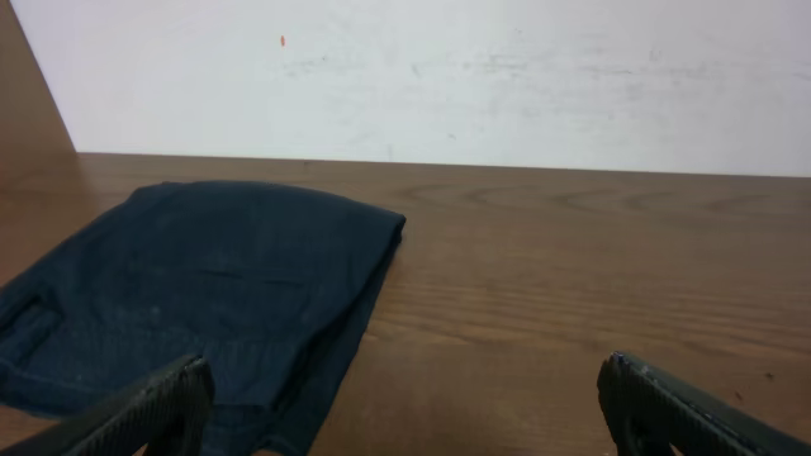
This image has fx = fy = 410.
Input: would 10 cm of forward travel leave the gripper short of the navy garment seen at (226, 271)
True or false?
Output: true
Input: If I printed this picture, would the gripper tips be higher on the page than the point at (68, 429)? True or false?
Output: True.
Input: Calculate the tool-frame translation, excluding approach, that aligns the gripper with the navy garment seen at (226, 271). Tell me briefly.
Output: Move 14.1 cm to the left and 9.7 cm down.
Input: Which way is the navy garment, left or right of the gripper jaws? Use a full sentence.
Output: In this image, the navy garment sits on the gripper's left.
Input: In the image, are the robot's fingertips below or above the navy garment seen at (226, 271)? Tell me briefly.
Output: In the image, the robot's fingertips are below the navy garment seen at (226, 271).
